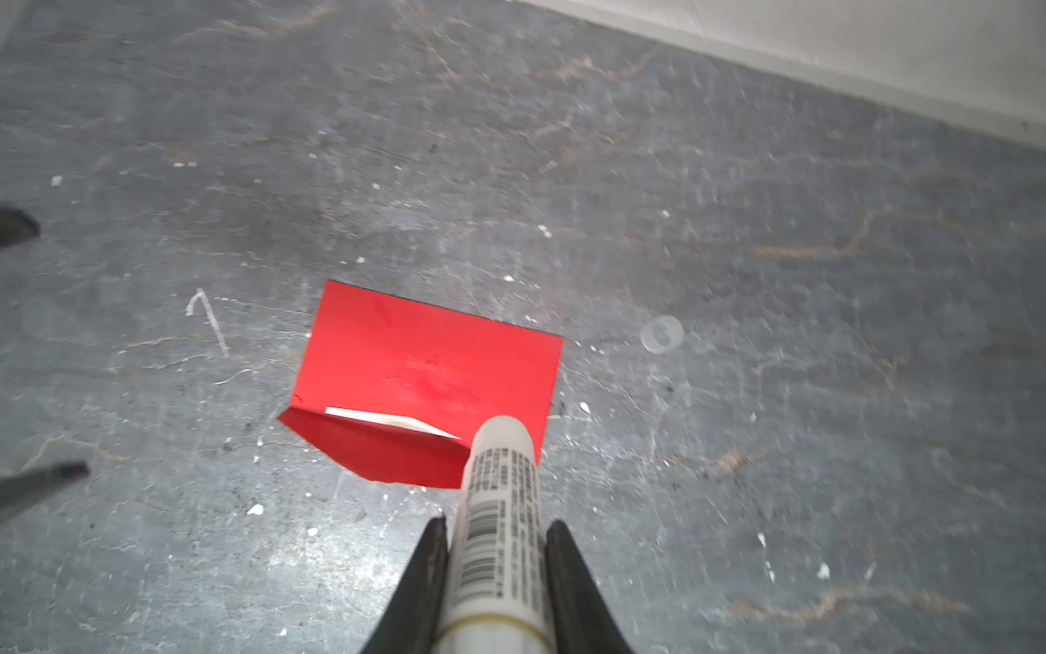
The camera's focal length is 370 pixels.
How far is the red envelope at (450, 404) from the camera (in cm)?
32.3
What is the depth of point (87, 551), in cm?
31.0
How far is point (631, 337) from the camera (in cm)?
31.3
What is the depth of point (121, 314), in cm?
34.4
